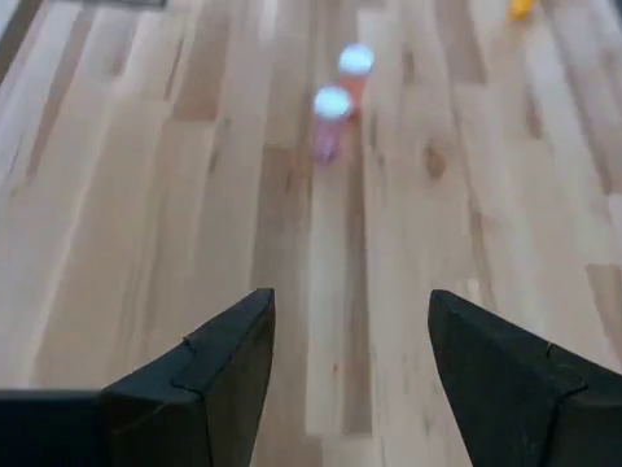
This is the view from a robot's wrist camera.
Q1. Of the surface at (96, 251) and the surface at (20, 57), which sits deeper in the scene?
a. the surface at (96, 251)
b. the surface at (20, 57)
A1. b.

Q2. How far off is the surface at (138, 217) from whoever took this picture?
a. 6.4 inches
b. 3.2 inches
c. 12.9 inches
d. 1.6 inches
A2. c.

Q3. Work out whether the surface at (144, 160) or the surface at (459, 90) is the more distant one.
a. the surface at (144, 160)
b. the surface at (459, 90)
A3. b.

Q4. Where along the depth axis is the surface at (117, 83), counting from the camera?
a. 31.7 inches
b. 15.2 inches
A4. b.

